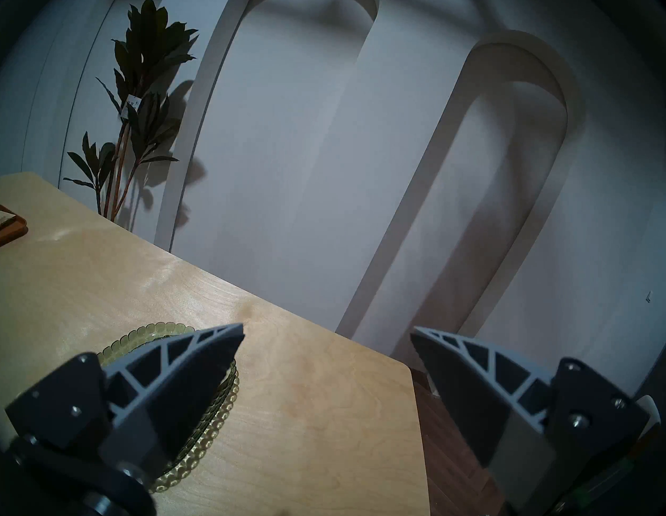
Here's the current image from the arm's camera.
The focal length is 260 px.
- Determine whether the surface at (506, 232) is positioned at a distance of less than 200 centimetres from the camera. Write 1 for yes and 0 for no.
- 1
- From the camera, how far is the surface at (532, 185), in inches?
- 58.7 inches
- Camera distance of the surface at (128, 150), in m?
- 1.357 metres
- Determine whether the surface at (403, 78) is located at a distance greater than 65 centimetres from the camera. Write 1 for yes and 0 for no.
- 1
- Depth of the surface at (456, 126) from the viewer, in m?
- 1.430 metres
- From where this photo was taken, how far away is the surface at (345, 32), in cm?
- 130.1 centimetres
